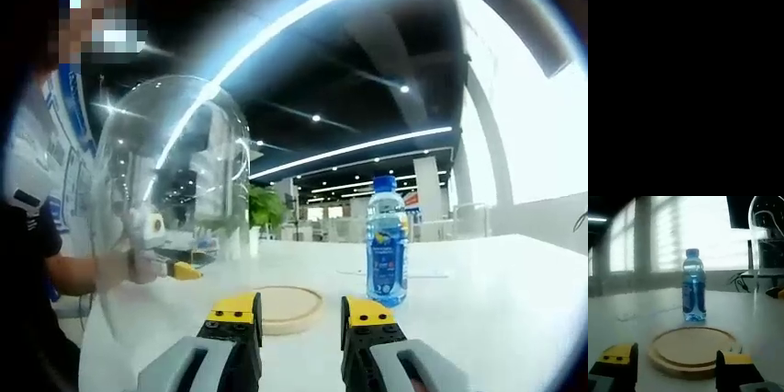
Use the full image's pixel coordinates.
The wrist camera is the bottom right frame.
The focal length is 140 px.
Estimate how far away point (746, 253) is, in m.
1.30
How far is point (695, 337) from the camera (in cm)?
27.6
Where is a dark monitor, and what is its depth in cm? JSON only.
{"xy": [738, 196], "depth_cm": 84.2}
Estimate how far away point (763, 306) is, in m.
0.53
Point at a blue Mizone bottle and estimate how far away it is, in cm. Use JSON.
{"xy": [694, 286], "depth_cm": 39.8}
